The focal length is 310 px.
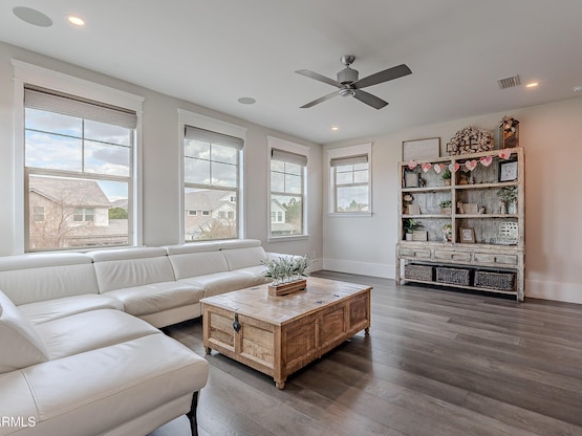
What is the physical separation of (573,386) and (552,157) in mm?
3490

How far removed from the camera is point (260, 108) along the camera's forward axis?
4.60 meters

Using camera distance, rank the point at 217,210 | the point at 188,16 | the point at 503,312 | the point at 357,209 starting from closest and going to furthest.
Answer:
the point at 188,16 → the point at 503,312 → the point at 217,210 → the point at 357,209

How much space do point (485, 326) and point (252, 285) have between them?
8.78ft

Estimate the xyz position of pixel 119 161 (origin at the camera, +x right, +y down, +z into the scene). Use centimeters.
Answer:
(-210, -69, 379)

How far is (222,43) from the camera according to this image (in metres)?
2.87

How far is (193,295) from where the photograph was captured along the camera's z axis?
327 cm

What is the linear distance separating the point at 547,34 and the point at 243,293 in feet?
11.6

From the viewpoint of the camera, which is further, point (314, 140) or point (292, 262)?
point (314, 140)

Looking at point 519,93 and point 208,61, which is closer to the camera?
point 208,61

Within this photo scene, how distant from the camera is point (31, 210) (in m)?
3.19

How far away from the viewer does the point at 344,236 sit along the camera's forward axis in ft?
21.2

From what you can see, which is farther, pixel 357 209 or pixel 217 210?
pixel 357 209

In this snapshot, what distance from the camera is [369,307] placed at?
3120 mm

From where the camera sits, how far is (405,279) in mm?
5217

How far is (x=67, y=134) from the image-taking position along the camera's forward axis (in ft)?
11.2

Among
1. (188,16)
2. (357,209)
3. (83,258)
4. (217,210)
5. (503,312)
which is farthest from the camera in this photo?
(357,209)

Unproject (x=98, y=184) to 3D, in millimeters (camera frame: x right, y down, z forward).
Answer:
(-2258, -387, 3642)

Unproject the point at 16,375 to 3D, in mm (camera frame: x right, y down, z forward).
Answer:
(-1194, 687, 1356)

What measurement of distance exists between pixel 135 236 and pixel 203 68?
2.16m

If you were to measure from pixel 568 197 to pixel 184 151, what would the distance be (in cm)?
543

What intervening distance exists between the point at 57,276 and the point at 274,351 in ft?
7.24

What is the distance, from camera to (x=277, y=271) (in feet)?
9.62
